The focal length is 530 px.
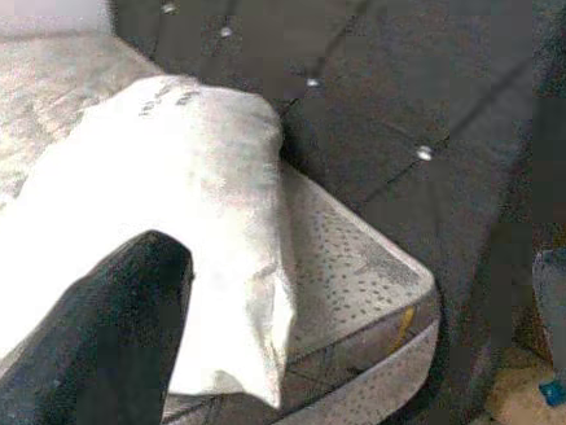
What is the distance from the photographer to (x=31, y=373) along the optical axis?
62 millimetres

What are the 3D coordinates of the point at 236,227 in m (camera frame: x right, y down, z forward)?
(-0.046, 0.016, 0.540)

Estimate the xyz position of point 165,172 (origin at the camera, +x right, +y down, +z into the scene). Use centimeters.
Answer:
(-12.7, -4.2, 58.8)

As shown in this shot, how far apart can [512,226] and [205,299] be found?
1.319 ft

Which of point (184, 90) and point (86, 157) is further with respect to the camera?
point (184, 90)

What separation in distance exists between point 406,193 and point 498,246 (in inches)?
5.72

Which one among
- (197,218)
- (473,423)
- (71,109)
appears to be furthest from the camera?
(71,109)

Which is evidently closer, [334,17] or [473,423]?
[334,17]

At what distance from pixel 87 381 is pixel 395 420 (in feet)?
2.587

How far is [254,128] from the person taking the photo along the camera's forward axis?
76.3 centimetres

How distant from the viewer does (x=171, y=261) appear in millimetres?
94

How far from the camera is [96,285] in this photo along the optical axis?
78mm

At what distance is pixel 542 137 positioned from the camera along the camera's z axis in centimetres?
57.8

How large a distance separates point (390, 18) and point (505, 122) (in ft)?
0.696

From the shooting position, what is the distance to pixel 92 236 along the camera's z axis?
1.706ft

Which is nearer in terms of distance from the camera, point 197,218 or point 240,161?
point 197,218

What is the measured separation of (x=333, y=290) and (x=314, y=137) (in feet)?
1.001

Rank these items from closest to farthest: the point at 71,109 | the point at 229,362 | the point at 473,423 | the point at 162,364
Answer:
the point at 162,364
the point at 229,362
the point at 473,423
the point at 71,109

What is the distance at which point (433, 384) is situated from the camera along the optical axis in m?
0.777

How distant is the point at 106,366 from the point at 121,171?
0.543 m

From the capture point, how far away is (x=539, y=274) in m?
0.098

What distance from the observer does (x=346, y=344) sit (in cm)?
61.1

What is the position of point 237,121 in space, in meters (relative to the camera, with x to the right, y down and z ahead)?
(-0.062, -0.126, 0.753)
